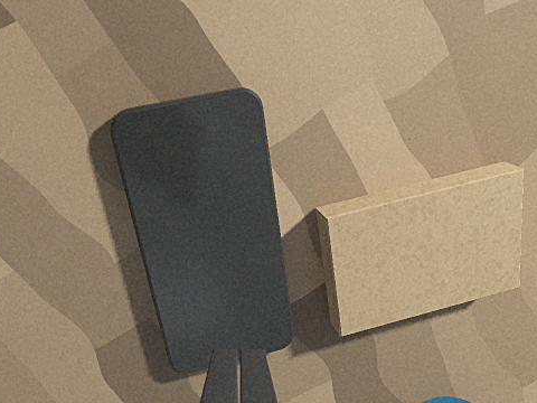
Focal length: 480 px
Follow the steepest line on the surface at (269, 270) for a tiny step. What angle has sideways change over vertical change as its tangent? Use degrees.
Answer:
90
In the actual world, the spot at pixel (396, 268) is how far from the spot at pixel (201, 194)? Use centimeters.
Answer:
12
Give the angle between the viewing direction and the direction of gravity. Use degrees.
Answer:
24
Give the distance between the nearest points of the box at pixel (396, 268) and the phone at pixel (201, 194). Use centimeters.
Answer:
2
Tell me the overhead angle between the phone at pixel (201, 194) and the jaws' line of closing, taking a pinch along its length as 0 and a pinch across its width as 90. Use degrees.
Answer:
81
